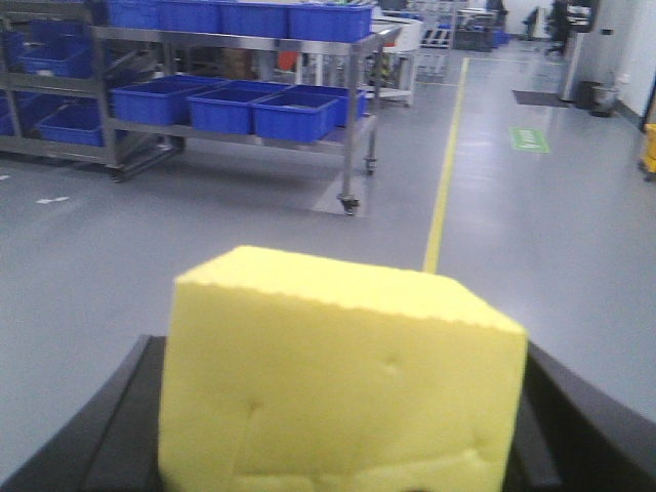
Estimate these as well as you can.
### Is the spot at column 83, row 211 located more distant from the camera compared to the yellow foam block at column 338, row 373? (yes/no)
yes

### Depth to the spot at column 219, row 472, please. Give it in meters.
about 0.079 meters

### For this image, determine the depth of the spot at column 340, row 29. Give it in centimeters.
about 235.9 centimeters

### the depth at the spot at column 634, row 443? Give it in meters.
about 0.071 meters

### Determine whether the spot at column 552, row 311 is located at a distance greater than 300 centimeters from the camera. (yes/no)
no

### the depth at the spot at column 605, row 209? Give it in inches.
about 113.9 inches

